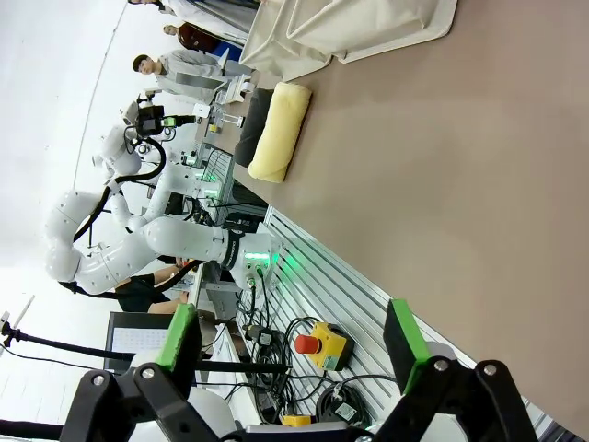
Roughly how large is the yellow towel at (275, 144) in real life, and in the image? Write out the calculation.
Real size ≈ 20.7 cm
Edges: (264, 180), (296, 85)
Apparent size = √((296 - 264)² + (180 - 85)²) = 100 px
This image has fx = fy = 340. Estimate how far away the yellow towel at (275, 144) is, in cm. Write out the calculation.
Depth = focal length · real size / apparent size = 340 · 20.7 / 100 = 70.4 cm
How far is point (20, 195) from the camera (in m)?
3.960
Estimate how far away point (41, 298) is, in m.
3.682
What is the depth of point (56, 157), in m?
4.153
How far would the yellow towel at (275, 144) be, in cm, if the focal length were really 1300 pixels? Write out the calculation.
Depth = focal length · real size / apparent size = 1300 · 20.7 / 100 = 269.1 cm
